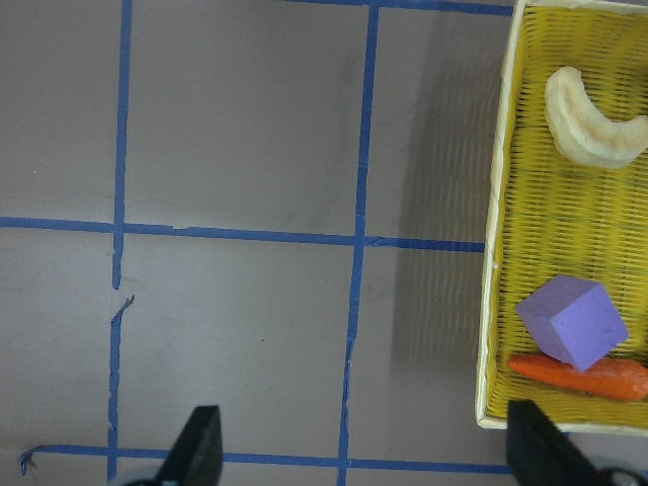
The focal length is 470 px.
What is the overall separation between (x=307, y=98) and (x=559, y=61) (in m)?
0.250

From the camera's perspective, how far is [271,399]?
48.9 cm

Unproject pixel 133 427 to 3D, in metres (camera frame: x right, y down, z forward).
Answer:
(-0.201, 0.191, 0.490)

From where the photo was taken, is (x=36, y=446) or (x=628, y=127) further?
(x=36, y=446)

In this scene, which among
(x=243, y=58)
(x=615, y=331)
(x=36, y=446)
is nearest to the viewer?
(x=615, y=331)

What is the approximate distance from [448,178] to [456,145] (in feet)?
0.112

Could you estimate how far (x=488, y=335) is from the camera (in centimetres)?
42.0

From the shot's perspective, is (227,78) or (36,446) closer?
(227,78)

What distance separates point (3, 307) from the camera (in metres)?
0.478

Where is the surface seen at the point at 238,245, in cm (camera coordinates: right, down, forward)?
(-8.8, 0.1, 47.5)

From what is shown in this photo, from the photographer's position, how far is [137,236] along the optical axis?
472 mm

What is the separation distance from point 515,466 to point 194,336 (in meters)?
0.393

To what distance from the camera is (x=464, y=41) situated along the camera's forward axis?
0.461 metres

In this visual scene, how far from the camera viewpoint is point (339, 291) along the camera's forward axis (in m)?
0.481

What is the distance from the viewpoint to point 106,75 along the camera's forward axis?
457 millimetres

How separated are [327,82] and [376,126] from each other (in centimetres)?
6.4

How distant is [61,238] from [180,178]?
13.6 centimetres

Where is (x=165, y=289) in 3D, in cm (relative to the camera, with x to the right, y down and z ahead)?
(-16.2, 4.5, 47.8)

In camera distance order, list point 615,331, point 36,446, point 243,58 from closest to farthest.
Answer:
point 615,331, point 243,58, point 36,446

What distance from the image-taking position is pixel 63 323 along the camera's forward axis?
48.0 centimetres

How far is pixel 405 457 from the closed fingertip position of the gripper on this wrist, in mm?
383

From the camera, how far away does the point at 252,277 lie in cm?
47.8

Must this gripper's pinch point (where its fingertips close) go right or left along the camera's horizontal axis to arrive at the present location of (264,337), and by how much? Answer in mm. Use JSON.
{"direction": "left", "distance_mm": 74}

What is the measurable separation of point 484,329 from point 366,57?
28.1 cm

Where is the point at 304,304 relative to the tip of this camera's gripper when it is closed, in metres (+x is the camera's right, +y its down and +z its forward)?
(-0.034, 0.003, 0.321)

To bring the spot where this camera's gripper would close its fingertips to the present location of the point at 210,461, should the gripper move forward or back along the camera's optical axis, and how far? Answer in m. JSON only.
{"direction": "back", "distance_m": 0.029}
